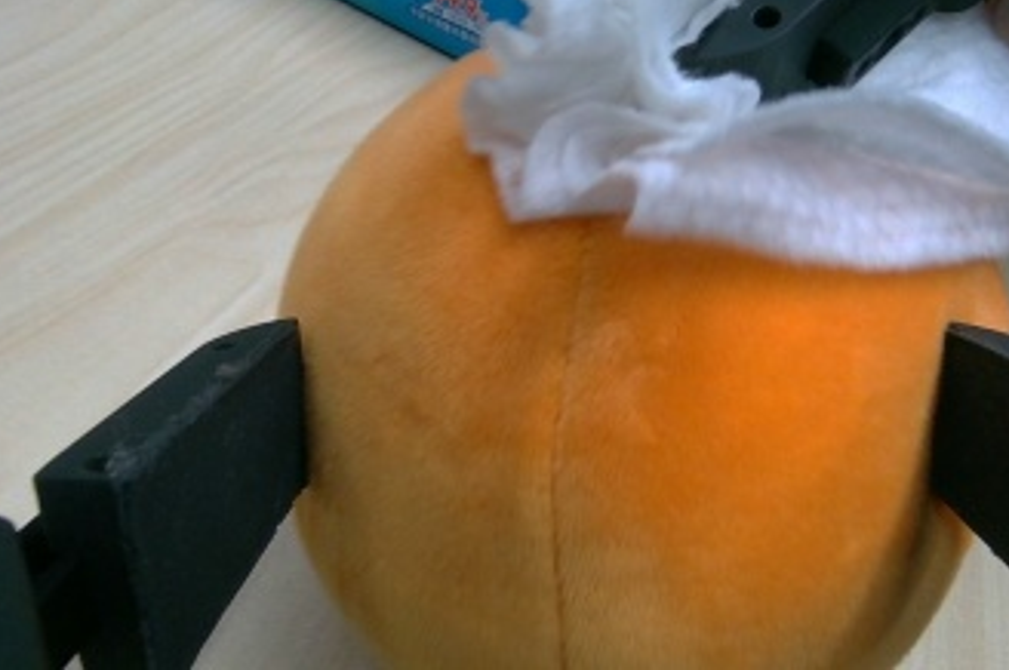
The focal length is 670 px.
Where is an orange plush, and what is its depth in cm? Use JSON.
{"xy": [619, 410], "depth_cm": 7.6}
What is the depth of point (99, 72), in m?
0.223
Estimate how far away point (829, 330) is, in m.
0.080
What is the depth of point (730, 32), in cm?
7.4
